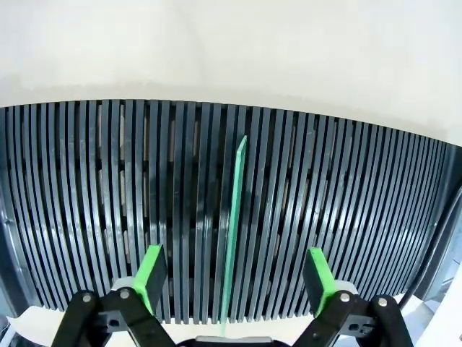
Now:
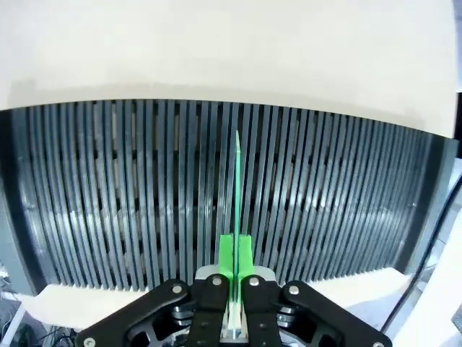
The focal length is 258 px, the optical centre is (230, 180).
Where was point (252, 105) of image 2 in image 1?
[262, 110]
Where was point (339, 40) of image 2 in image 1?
[358, 40]
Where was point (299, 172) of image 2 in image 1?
[316, 189]
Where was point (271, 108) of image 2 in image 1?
[285, 113]
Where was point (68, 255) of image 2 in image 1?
[49, 276]
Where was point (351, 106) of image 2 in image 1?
[373, 113]
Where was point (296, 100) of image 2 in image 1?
[312, 105]
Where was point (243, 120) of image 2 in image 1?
[251, 127]
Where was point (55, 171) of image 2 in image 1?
[33, 182]
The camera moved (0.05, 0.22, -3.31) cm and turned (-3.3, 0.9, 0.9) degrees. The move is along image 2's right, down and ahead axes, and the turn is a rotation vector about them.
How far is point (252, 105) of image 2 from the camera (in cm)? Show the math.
Same point in image 1: (262, 110)
Lens distortion: small
Without the rotation = (262, 110) rotated by (3.3, -0.9, -0.9) degrees = (257, 93)
Shift in y = 93 − 105 = -12 px
Pixels from centre = 93 − 180 = -87 px
Depth = (focal length × move down − pixels from centre × move ahead) ÷ shift = (258 × 0.22 − (-87) × (-3.31)) ÷ (-12) = (56.76 − 287.97) ÷ (-12) = -231.21 ÷ (-12) = 19.3 cm
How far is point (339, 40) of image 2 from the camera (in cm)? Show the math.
Same point in image 1: (358, 40)
Lens distortion: too large to triangulate
Depth ≈ 20.3 cm
